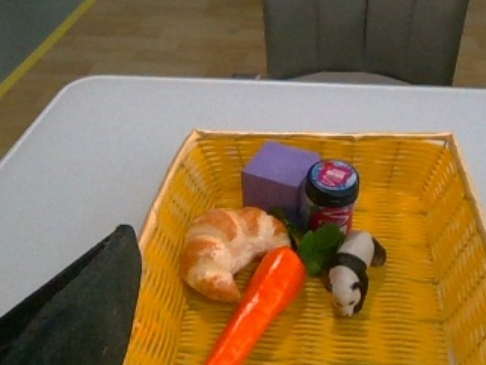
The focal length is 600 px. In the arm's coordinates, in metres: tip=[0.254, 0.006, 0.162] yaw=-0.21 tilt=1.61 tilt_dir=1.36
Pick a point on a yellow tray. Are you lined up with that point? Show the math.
Yellow tray: at (442, 356)
Where the gripper would land if lowered vertically: below the image
Offset right in the image ≈ 0.097 m
Offset up in the image ≈ 0.252 m
Image right, in the arm's axes = (cos(yaw), sin(yaw)) = (cos(-0.21), sin(-0.21)) = (0.978, -0.208)
Image up, in the arm's axes = (-sin(yaw), cos(yaw)) = (0.208, 0.978)
Move = offset right × image right + offset up × image up = 0.097 × (0.978, -0.208) + 0.252 × (0.208, 0.978) = (0.147, 0.226) m
Target = tip + move = (0.254, 0.006) + (0.147, 0.226) = (0.401, 0.232) m
Distance to move = √(0.147² + 0.226²) = 0.270 m
Lined up (within 0.02 m)? 0.270 ≥ 0.02, so no
